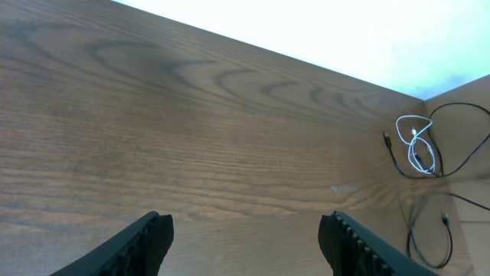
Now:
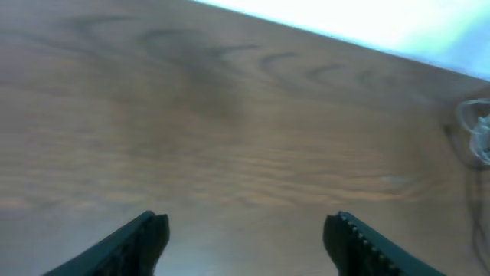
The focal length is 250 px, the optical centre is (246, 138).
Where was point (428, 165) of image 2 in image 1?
[371, 174]
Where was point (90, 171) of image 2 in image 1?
[25, 190]
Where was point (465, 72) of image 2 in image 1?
[402, 91]
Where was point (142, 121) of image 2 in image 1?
[89, 135]
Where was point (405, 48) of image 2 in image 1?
[351, 68]
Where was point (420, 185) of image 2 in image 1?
[365, 194]
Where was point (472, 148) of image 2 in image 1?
[408, 159]
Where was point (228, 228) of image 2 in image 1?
[180, 244]
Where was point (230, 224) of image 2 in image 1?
[182, 240]
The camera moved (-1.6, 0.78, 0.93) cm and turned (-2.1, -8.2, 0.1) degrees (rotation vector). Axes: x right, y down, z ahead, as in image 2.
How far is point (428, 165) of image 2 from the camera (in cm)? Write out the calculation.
In image 1: (371, 174)
Lens distortion: small
With the camera's turn undone = (371, 174) rotated by (2.1, 8.2, -0.1) degrees = (419, 167)
Disparity in x = 419 - 428 = -9 px, too small to triangulate
Depth by eye: about 55.1 cm
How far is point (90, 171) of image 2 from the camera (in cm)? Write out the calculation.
In image 1: (25, 190)
Lens distortion: small
With the camera's turn undone = (25, 190) rotated by (2.1, 8.2, -0.1) degrees = (83, 176)
Disparity in x = 83 - 90 = -7 px, too small to triangulate
Depth by eye: about 31.3 cm
